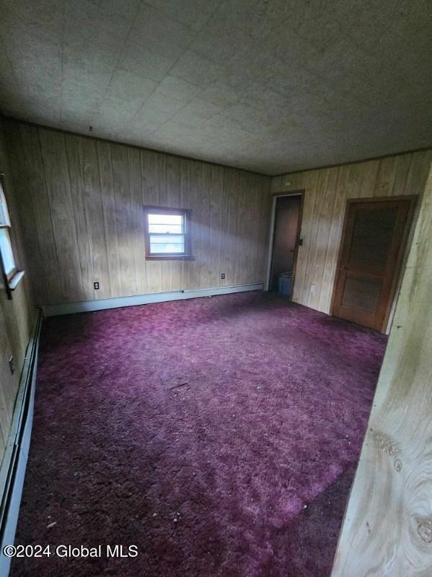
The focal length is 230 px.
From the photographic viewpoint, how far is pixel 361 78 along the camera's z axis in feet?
5.63

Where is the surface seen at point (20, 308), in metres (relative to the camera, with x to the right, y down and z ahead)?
(-1.86, 0.19, 2.23)

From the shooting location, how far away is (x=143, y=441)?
1.57 metres

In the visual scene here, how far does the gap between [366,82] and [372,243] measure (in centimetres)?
221

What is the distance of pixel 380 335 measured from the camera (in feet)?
10.9

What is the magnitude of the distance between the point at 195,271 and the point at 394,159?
11.2 feet

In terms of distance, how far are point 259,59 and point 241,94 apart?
45 cm

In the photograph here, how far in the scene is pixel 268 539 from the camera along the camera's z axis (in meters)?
1.11

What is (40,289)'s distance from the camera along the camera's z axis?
329 centimetres

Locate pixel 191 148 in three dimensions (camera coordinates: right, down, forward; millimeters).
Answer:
(-369, -2104, 3518)

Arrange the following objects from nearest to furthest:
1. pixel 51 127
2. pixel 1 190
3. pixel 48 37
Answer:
pixel 48 37
pixel 1 190
pixel 51 127

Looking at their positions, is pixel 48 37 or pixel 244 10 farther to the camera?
pixel 48 37

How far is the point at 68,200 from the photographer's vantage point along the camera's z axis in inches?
129

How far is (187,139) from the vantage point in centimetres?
317

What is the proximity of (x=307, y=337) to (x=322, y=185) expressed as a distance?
2653 mm

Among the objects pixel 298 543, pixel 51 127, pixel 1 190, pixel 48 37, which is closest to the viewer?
pixel 298 543

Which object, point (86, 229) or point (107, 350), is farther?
point (86, 229)

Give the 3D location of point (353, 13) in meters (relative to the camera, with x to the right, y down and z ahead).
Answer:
(0.72, -1.45, 1.24)

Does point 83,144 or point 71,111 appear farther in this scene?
point 83,144

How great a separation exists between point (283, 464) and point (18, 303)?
2.54 meters

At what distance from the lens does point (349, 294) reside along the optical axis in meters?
3.79

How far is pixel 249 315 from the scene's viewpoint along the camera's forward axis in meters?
3.93

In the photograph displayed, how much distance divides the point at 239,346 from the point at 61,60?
3.02 metres
